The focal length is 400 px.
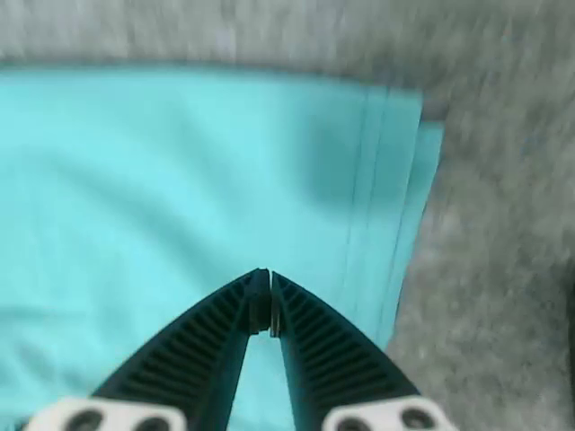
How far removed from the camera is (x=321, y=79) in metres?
0.151

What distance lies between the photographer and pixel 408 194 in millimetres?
163

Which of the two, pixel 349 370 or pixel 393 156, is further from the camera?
pixel 393 156

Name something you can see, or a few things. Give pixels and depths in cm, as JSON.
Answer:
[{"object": "teal shirt", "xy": [135, 162], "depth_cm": 15.8}]

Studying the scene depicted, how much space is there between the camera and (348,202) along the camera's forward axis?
165 millimetres

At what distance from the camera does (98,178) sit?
0.159m

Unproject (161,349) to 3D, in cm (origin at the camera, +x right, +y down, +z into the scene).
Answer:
(-3.1, 3.1, 9.3)

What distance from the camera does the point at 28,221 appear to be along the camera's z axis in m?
0.166

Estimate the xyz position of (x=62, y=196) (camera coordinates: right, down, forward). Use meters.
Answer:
(-0.093, -0.008, 0.162)

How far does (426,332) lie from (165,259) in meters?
0.118

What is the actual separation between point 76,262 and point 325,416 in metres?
0.137

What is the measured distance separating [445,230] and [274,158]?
0.076 metres

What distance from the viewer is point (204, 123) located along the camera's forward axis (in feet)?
0.510

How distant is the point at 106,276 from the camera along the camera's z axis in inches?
6.79

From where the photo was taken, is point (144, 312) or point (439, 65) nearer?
point (439, 65)

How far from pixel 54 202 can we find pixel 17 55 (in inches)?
2.22

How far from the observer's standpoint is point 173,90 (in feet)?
0.496

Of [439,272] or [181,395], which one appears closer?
[181,395]
